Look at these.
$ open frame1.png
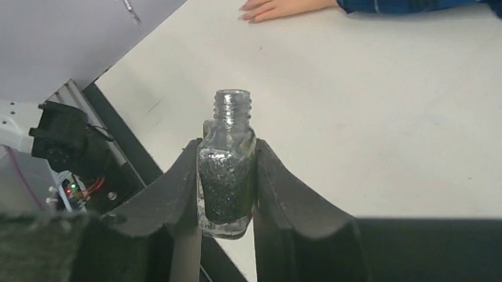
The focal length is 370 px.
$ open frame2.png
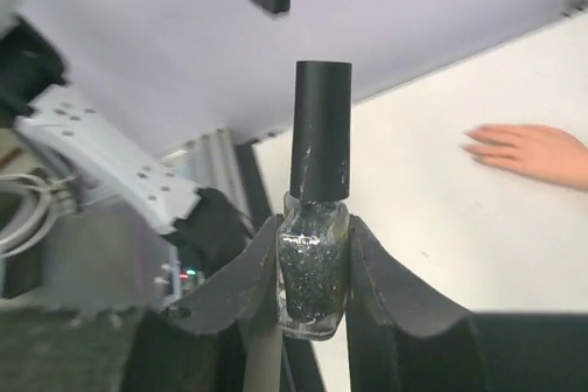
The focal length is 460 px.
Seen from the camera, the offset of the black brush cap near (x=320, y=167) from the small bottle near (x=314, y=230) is 0.001 meters right, 0.015 meters up and 0.006 meters forward.
